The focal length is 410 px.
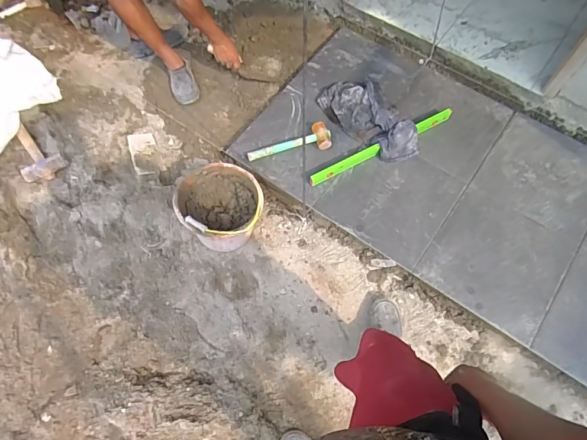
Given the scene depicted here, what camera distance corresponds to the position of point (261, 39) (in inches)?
74.54

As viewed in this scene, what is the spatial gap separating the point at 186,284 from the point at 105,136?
74.4cm

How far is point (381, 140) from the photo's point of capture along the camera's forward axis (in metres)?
1.55

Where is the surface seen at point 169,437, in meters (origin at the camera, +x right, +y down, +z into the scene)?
(-0.360, 0.632, 1.183)

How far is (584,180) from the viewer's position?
4.965ft

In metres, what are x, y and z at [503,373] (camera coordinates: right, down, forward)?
(0.640, 0.467, 1.238)

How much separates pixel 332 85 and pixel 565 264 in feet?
3.56

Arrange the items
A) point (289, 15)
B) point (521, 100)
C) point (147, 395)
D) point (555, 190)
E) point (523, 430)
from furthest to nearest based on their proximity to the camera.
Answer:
point (289, 15)
point (521, 100)
point (555, 190)
point (147, 395)
point (523, 430)

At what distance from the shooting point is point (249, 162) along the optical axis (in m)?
1.56

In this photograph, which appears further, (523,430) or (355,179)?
(355,179)

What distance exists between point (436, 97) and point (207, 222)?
1.08 meters

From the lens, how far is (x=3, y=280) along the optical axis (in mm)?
1409

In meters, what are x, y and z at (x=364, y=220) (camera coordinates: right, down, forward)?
(0.253, 0.003, 1.443)

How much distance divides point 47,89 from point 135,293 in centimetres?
83.1

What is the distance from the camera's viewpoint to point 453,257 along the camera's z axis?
1367 mm

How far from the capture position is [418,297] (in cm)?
134.7

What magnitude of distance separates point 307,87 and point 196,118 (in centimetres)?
49.1

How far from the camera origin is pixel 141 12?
5.116 feet

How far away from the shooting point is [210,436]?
119.5cm

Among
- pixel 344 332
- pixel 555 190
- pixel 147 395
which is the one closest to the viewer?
pixel 147 395

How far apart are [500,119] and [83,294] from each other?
1752 millimetres

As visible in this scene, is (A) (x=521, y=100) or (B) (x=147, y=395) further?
(A) (x=521, y=100)

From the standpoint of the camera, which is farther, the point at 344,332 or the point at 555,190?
the point at 555,190
